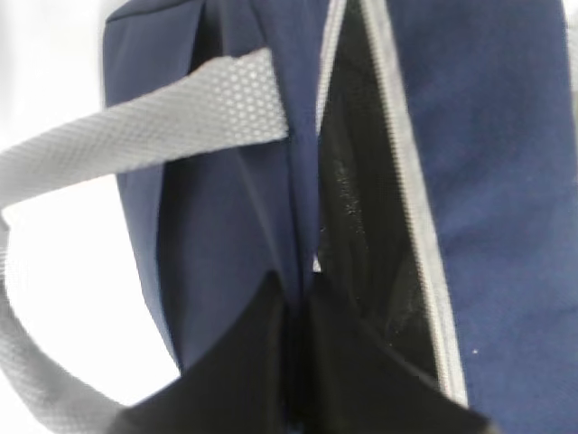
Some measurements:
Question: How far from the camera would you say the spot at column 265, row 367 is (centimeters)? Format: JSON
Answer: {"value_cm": 7.3}

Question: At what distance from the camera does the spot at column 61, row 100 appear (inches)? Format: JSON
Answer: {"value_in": 7.9}

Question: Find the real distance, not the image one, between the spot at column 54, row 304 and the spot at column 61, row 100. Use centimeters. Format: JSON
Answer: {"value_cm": 10.2}

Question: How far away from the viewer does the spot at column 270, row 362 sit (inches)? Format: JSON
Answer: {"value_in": 2.9}

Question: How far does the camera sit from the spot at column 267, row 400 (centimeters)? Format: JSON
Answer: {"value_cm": 6.2}

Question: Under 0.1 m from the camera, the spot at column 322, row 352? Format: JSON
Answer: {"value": true}

